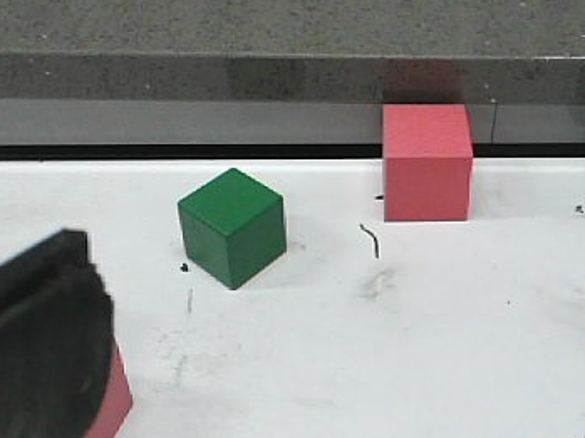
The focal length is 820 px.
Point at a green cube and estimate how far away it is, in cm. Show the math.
Position in the image: (233, 215)
Edge pixels: (190, 258), (276, 193)
Size in pixels = √((276 − 190)² + (258 − 193)²) = 108 px
True size ≈ 7.1 cm
Distance = focal length × true size / size in pixels = 820 × 7.1 / 108 = 53.9 cm
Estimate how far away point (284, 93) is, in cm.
59.6
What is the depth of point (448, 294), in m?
0.526
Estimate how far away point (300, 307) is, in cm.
51.3
